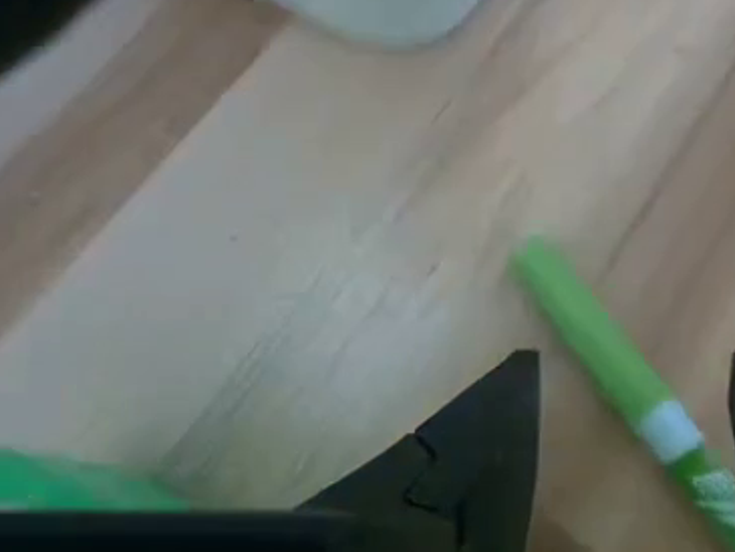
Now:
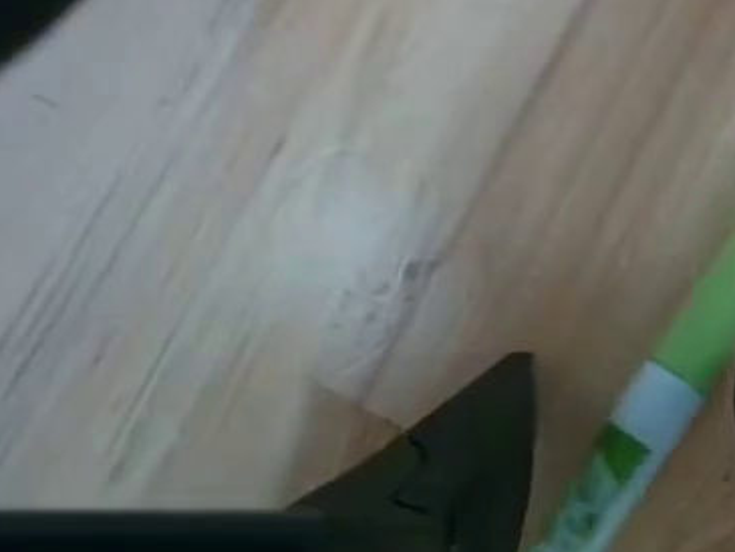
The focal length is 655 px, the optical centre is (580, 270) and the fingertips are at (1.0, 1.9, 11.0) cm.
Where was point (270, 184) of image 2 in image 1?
[419, 300]
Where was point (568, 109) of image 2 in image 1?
[643, 257]
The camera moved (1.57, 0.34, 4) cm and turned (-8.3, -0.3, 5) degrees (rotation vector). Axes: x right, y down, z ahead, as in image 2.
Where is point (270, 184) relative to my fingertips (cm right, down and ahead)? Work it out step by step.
Match in image 1: (419, 300)
Lens distortion: small
Without the rotation = (419, 300) rotated by (8.3, 0.3, -5) degrees = (421, 219)
Shift in x = 421 - 270 = 151 px
Pixels from centre = 421 - 580 = -159 px
Depth = (focal length * move right - pixels from centre * move ahead) / shift = (655 * 1.57 - (-159) * 4) / 151 = (1028.35 - (-636)) / 151 = 1664.35 / 151 = 11.0 cm
Right of the camera = (x - centre x) * depth / focal length = (270 - 580) * 11.0 / 655 = -5.2 cm
Down from the camera = (y - centre y) * depth / focal length = (184 - 270) * 11.0 / 655 = -1.4 cm
Offset = (right, down, depth) - fingertips = (-5.2, -1.4, 11.0) - (1.0, 1.9, 11.0) = (-6.2, -3.3, 0.0) cm
If I closed now, would that point be between the fingertips? no
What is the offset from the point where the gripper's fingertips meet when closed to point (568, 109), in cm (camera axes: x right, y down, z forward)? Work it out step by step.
Match in image 1: (643, 257)
Lens distortion: small
Without the rotation = (643, 257) rotated by (8.3, 0.3, -5) degrees = (642, 156)
Shift in x = 642 - 568 = 74 px
Pixels from centre = 642 - 580 = 62 px
Depth = (focal length * move right - pixels from centre * move ahead) / shift = (655 * 1.57 - 62 * 4) / 74 = (1028.35 - 248) / 74 = 780.35 / 74 = 10.5 cm
Right of the camera = (x - centre x) * depth / focal length = (568 - 580) * 10.5 / 655 = -0.2 cm
Down from the camera = (y - centre y) * depth / focal length = (109 - 270) * 10.5 / 655 = -2.6 cm
Offset = (right, down, depth) - fingertips = (-0.2, -2.6, 10.5) - (1.0, 1.9, 11.0) = (-1.2, -4.5, -0.5) cm
If I closed now, would that point be between the fingertips? no
